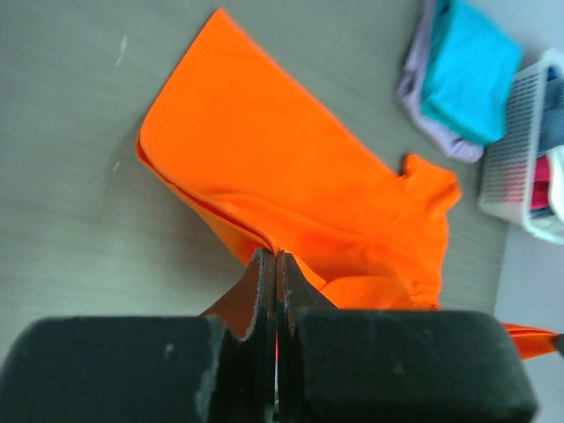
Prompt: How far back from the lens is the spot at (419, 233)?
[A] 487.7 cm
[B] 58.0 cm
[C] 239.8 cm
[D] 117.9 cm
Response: B

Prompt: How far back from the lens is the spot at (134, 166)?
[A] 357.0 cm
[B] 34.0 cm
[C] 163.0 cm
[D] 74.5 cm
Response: B

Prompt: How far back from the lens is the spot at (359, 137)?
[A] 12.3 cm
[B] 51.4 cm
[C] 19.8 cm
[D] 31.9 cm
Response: B

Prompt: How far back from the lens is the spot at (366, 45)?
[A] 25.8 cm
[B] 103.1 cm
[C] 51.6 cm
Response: C

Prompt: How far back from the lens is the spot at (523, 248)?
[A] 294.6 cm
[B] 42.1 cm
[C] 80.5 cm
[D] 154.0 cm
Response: C

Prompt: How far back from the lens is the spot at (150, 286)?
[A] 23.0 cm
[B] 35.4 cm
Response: B

